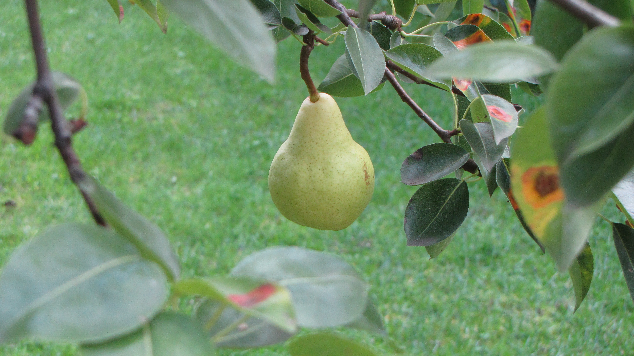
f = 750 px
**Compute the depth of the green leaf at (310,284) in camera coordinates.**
0.31 metres

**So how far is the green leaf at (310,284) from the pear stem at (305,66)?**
0.30 metres

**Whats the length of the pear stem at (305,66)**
0.06 metres

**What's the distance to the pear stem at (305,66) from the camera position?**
0.59 metres

